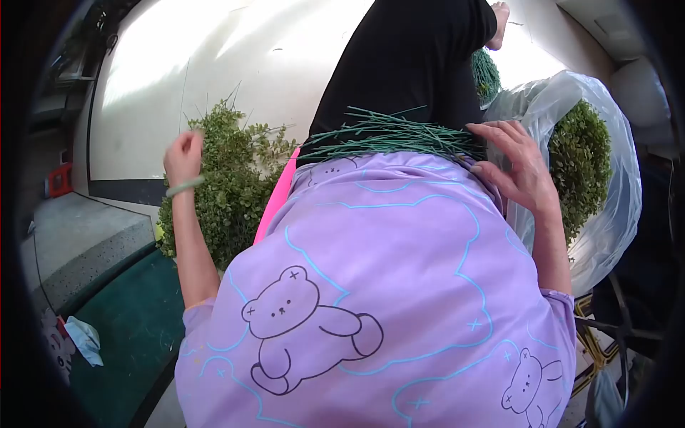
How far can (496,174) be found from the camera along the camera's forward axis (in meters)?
0.226

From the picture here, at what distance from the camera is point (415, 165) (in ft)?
0.804

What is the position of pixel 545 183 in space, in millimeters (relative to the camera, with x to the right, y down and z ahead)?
(229, -31, 187)

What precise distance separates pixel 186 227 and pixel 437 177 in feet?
1.144

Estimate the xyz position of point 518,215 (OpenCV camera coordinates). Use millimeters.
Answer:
(361, 14, 383)

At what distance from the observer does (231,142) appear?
644 millimetres

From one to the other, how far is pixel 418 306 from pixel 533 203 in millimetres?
193

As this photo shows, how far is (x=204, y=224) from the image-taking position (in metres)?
0.657

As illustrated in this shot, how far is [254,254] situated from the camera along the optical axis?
0.165 metres

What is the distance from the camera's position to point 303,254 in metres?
0.158

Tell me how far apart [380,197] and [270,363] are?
166mm

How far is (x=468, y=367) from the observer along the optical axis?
0.104 metres

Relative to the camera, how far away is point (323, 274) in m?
0.148

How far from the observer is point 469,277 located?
14.7cm

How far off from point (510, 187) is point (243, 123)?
0.816m

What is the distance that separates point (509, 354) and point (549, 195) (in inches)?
7.63

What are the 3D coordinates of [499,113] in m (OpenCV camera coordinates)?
(0.375, -0.249, 0.433)
